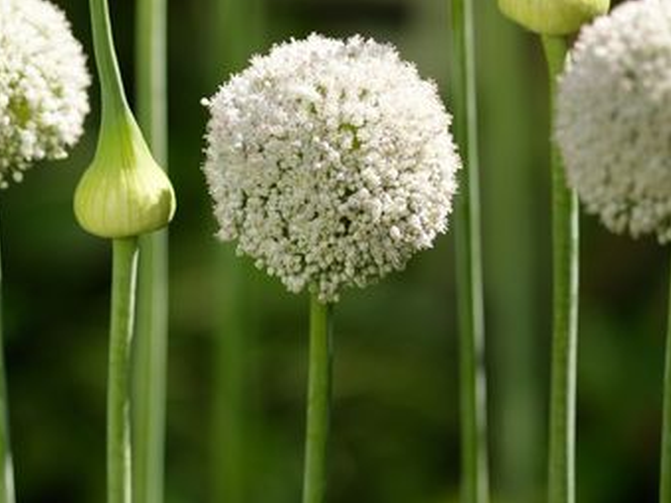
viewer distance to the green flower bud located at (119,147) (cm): 65.4
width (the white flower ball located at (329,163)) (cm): 6.0
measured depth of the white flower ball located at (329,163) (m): 0.639
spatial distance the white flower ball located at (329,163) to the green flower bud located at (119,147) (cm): 5.4
